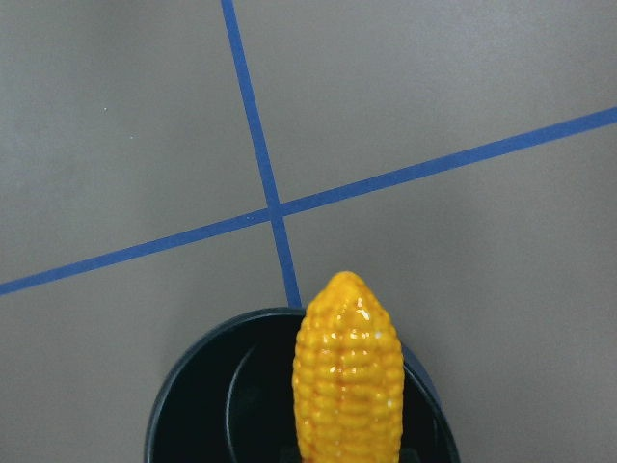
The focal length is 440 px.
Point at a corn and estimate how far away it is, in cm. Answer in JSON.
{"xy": [348, 376], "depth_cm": 13.6}
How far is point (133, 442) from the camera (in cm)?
35.3
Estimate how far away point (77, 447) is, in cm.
36.7
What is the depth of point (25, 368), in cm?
38.8
